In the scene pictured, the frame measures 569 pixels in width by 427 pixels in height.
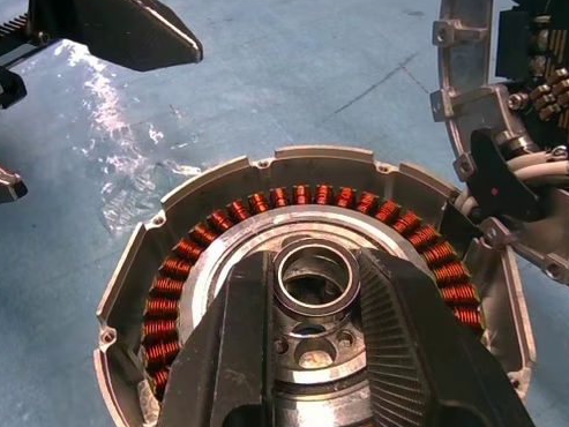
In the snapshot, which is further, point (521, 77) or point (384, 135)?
point (384, 135)

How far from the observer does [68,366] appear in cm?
12.8

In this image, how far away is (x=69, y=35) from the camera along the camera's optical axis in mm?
166

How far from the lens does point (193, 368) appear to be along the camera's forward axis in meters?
0.07

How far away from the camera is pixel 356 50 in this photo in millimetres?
234

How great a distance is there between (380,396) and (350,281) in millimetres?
25

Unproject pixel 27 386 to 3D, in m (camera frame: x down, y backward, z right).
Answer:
(0.049, -0.124, -0.073)

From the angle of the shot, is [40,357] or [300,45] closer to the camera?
[40,357]

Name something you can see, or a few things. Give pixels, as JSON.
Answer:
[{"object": "small metal ring", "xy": [314, 275]}]

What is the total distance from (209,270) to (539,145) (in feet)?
0.26

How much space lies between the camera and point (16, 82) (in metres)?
0.17

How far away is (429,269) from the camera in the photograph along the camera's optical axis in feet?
0.37

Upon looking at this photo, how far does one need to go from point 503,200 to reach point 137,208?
123mm

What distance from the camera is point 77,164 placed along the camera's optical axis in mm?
189

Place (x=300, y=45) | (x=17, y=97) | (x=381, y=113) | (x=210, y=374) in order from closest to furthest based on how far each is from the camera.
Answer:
(x=210, y=374) < (x=17, y=97) < (x=381, y=113) < (x=300, y=45)

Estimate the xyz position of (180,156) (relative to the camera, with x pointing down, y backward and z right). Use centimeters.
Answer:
(-2.4, -18.8, -4.3)

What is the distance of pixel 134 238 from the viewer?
0.11 metres
